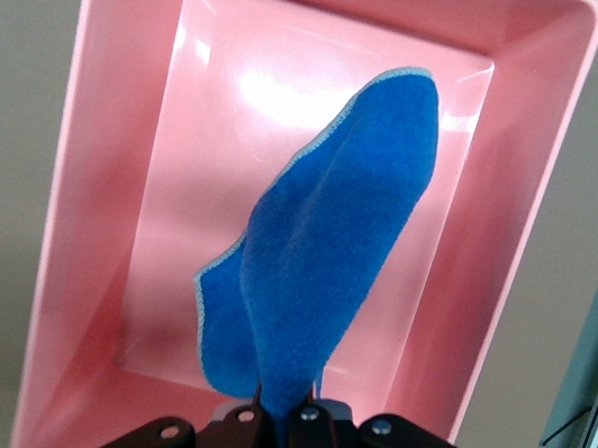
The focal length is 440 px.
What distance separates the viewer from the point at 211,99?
1.013ft

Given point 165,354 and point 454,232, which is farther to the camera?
point 165,354

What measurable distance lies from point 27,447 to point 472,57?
1.229 ft

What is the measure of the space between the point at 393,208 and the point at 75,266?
0.191 meters

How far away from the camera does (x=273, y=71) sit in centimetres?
30.4

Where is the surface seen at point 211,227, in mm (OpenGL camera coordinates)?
(-64, -2, -326)

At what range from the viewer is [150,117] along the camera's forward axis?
0.299 meters

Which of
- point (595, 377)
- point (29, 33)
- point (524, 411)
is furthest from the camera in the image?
point (595, 377)

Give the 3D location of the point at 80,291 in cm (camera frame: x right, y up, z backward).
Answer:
(-13.4, -4.1, -27.2)

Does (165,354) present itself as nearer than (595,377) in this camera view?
Yes

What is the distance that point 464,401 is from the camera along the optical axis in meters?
0.251

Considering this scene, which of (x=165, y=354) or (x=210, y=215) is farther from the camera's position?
(x=165, y=354)

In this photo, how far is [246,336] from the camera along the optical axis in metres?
0.187

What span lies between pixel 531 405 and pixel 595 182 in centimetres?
18.8

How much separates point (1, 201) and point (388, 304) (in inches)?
11.87

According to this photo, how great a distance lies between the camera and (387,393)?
353 mm

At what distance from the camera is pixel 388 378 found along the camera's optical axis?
0.350m

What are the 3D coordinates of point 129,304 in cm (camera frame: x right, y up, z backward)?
(-13.0, -6.2, -34.0)

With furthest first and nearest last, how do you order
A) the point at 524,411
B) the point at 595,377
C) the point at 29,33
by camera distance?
the point at 595,377
the point at 524,411
the point at 29,33

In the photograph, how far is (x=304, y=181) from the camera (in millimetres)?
194

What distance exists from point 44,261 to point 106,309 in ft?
0.303

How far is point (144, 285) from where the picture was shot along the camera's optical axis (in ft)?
1.104

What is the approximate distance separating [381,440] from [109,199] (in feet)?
0.758
